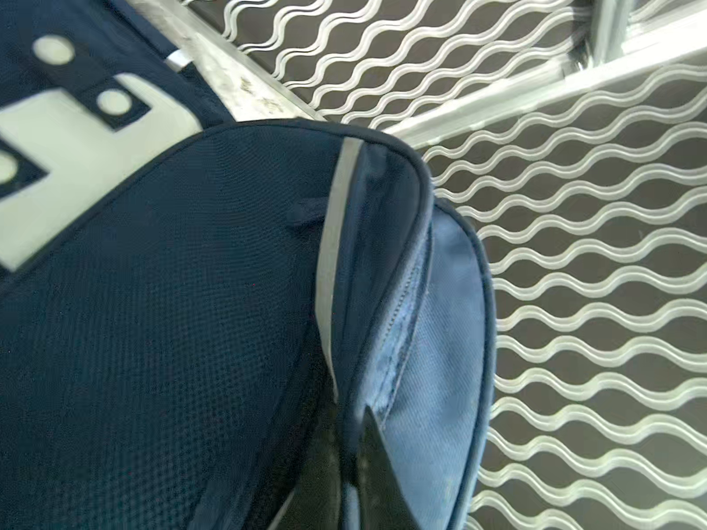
Input: In this picture, how far from the camera is the surface at (311, 494)? Tell me briefly.
Output: The surface at (311, 494) has a depth from the camera of 63 mm.
Input: What's the camera depth reading for the surface at (571, 389)? Tell me briefly.
Output: The estimated depth of the surface at (571, 389) from the camera is 400 mm.
Input: Depth reading at the surface at (62, 200)? Tell me briefly.
Output: The surface at (62, 200) sits 137 mm from the camera.
Input: Checking: how far is the surface at (531, 293) from my camera right now? Tell me briefly.
Output: Seen from the camera, the surface at (531, 293) lies at a depth of 443 mm.
Input: At what distance from the camera does the surface at (547, 86) appear? Tell me briefly.
Output: The camera sees the surface at (547, 86) at a depth of 454 mm.
